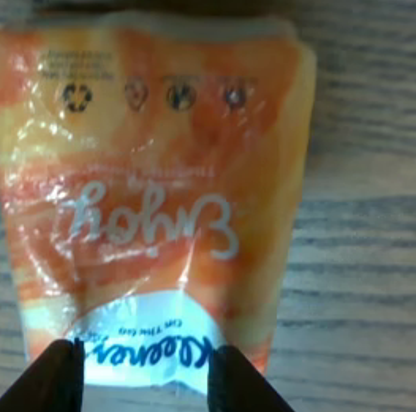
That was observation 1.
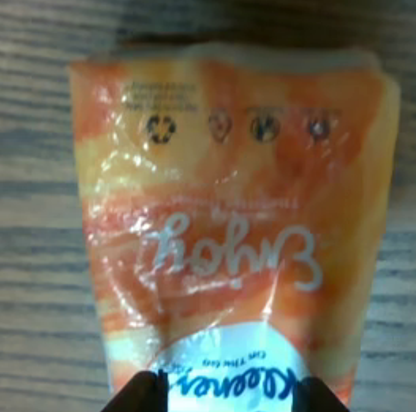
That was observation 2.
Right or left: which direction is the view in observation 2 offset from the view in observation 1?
left
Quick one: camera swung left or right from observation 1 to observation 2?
left
